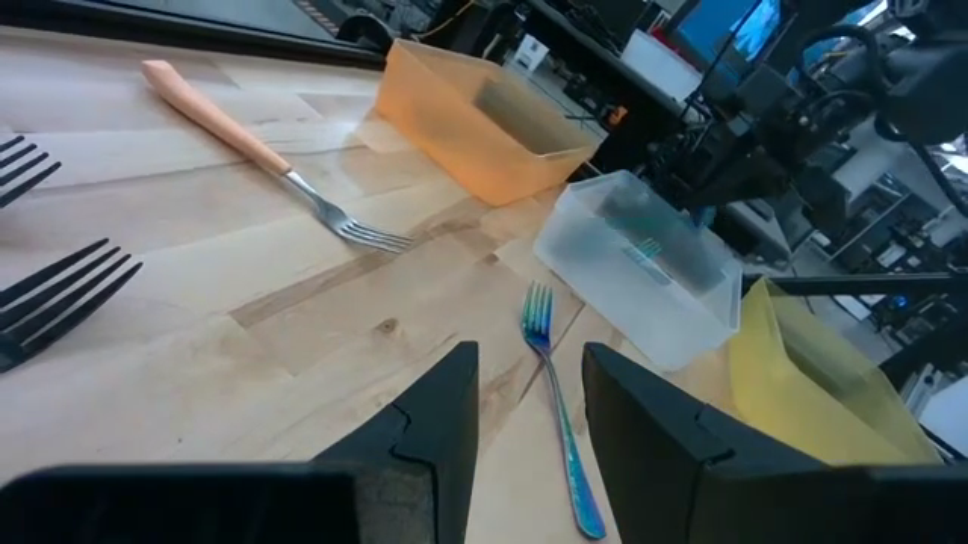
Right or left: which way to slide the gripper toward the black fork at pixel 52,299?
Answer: Left.
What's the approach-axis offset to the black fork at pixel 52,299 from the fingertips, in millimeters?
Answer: ~66 millimeters.
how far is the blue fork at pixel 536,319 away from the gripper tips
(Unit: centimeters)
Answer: ~25.5 centimeters.
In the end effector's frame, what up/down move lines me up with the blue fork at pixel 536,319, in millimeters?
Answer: 98 millimeters down.
